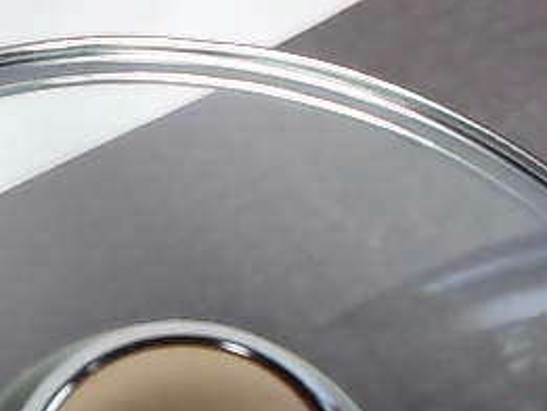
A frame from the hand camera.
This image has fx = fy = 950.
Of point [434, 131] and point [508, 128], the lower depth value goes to point [434, 131].
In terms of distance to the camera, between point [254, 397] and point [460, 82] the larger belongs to point [460, 82].
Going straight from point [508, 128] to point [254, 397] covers 68.5 centimeters.
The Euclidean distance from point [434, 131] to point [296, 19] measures 66.3 centimeters.
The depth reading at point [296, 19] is 85.3 centimeters.
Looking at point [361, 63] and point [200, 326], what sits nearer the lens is point [200, 326].
